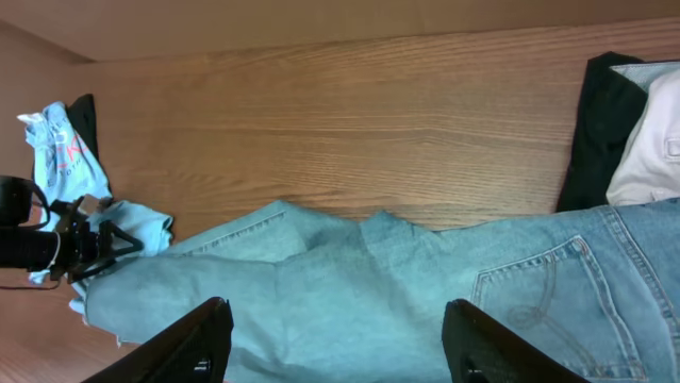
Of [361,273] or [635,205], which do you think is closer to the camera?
[635,205]

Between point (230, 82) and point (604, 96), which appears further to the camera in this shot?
point (230, 82)

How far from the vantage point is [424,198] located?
18.54 inches

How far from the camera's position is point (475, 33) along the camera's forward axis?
0.496m

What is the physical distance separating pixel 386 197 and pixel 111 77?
747 millimetres

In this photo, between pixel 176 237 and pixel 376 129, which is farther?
pixel 176 237

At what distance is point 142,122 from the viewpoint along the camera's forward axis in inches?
28.74

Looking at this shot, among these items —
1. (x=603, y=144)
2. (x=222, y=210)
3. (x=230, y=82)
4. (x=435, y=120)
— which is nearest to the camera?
(x=603, y=144)

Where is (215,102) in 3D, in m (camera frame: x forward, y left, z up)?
(0.660, 0.240, 0.171)

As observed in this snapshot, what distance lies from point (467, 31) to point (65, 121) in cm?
85.6

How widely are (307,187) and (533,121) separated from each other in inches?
12.88

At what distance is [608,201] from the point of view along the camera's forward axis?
35.4 centimetres

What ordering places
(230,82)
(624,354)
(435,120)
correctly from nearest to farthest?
(624,354) → (435,120) → (230,82)

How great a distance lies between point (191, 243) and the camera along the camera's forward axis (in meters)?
0.602

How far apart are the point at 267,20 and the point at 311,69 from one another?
10.3 centimetres

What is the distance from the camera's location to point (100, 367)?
616 mm

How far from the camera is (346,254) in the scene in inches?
17.63

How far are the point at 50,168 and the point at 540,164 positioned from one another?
94.2cm

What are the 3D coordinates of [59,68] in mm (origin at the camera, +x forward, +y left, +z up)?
(872, 725, 317)

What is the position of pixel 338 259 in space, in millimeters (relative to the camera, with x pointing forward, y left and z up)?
(447, 1, -87)

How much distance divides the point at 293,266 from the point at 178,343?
1.355 ft

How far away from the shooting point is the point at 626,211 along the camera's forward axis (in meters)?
0.326

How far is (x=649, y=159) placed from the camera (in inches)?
13.29
